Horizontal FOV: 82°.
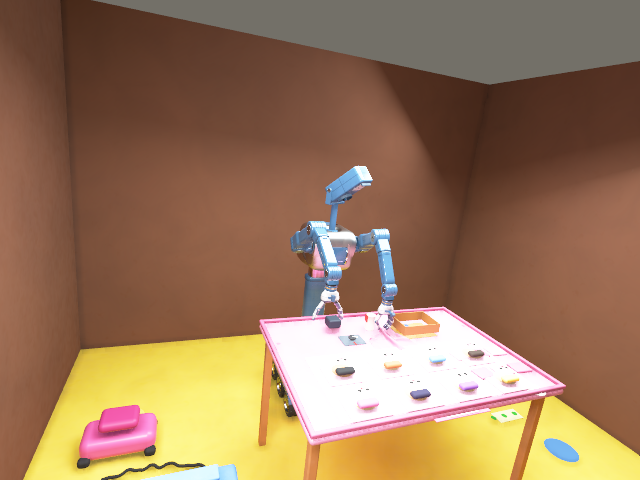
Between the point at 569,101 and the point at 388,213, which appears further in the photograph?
the point at 388,213

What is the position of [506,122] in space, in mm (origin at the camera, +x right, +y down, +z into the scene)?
(1758, -1108, 3484)

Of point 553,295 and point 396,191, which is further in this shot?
point 396,191

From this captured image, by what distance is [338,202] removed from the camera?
2.35m

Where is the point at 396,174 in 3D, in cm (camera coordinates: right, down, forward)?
(74.1, -63.4, 357.8)

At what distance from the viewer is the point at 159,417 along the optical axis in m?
2.36

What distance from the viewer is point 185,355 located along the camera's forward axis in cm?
304.6

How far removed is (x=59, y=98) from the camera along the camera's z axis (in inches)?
93.66

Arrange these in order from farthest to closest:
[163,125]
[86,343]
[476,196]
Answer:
[476,196] > [86,343] > [163,125]

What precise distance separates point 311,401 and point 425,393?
480 mm

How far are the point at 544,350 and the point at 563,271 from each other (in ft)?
2.28

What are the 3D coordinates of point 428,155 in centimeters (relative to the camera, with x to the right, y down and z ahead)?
(107.1, -83.4, 364.9)

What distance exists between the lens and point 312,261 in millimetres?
2338

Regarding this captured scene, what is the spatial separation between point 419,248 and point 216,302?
212.0 centimetres

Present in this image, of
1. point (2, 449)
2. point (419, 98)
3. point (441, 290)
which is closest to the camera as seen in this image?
point (2, 449)

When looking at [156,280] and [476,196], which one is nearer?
[156,280]

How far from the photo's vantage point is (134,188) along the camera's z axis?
2.81 m

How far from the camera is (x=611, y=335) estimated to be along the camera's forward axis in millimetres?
2632

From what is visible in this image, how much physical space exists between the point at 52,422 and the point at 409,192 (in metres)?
3.30

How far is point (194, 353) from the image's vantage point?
121.56 inches

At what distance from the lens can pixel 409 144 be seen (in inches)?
139.47

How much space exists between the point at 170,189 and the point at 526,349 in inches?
130.48

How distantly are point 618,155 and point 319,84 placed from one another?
227.5cm
